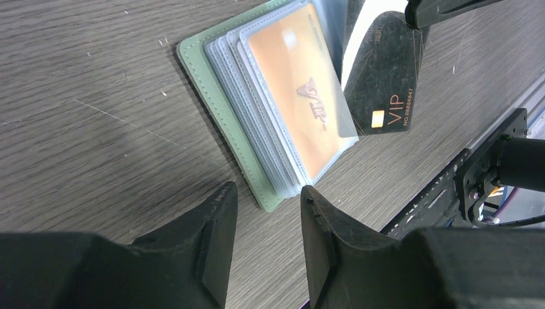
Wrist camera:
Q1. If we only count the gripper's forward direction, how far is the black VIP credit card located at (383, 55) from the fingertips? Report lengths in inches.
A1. 2.9

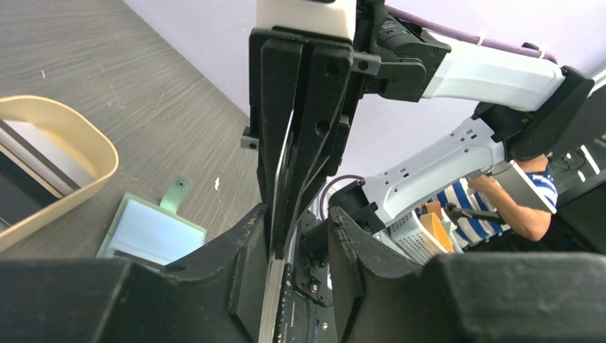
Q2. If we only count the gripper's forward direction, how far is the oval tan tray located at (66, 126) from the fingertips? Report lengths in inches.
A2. 6.0

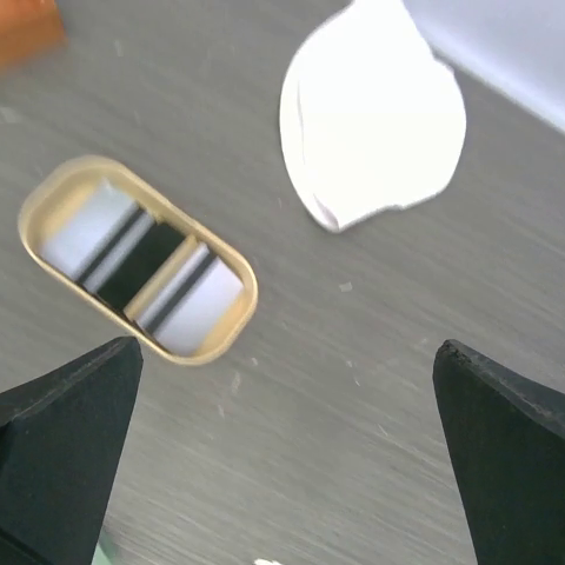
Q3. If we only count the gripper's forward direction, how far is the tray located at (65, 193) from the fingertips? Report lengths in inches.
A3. 10.2

